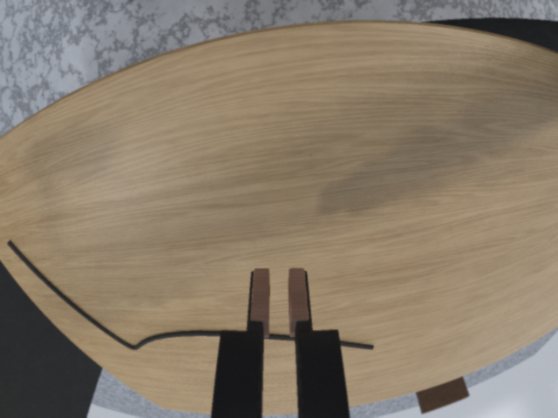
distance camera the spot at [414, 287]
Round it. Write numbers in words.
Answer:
twenty-two centimetres
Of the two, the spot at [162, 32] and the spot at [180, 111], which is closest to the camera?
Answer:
the spot at [180, 111]
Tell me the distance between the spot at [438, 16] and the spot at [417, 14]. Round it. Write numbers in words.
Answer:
eight centimetres
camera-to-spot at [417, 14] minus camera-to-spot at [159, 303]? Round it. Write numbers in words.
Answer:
thirty-seven centimetres
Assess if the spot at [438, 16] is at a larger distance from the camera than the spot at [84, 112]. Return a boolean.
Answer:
true
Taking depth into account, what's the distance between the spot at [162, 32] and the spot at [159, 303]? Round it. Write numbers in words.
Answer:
seventy-seven centimetres
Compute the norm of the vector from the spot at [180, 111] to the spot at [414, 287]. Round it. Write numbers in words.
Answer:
twenty-four centimetres
